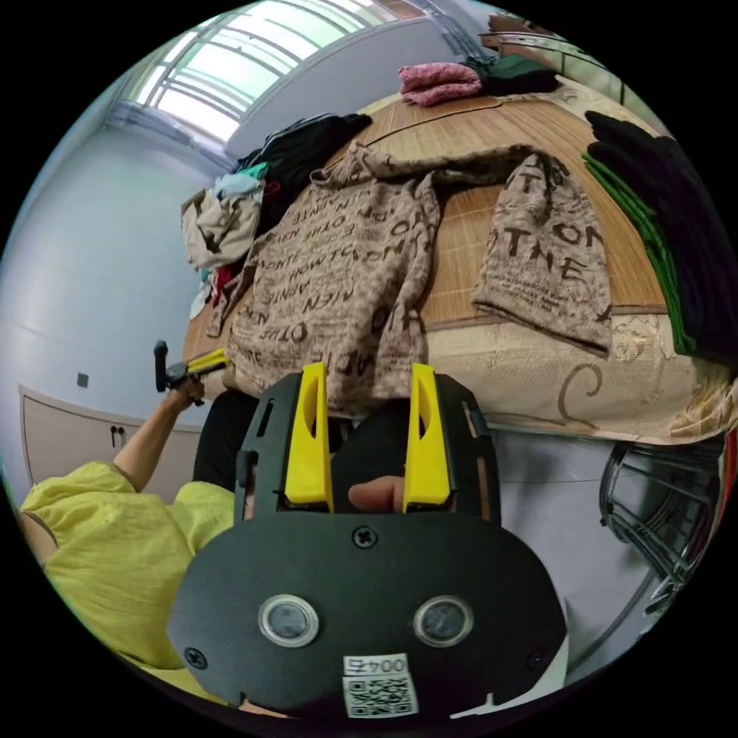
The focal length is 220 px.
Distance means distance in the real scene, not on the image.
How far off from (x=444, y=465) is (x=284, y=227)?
2.338 ft

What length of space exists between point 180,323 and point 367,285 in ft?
6.571

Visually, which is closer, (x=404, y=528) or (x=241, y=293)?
(x=404, y=528)

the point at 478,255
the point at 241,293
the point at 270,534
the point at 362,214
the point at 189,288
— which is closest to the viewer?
the point at 270,534

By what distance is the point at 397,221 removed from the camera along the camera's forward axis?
27.5 centimetres

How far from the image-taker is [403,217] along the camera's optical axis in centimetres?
26.9

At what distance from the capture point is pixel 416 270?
232mm

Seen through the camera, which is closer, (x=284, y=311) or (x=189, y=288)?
(x=284, y=311)

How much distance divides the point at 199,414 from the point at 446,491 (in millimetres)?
2235

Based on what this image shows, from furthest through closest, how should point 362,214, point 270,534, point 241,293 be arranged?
point 241,293 → point 362,214 → point 270,534

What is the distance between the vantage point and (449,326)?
0.207m

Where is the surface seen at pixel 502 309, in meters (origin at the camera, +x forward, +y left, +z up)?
(0.175, -0.130, 0.063)

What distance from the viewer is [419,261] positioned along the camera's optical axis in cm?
23.1

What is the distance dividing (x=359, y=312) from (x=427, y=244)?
0.396 ft

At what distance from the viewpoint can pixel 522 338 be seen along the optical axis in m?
0.172

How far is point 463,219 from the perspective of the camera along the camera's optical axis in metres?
0.213

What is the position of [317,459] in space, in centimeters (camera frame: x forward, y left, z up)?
(7.0, 1.7, -2.9)

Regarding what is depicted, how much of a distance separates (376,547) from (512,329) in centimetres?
21.0

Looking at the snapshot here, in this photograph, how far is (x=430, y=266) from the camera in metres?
0.230

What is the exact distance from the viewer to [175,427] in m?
1.404

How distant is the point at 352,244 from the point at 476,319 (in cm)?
25.2

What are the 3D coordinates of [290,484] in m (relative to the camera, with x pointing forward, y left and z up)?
(0.062, 0.025, -0.035)

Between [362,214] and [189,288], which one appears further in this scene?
[189,288]
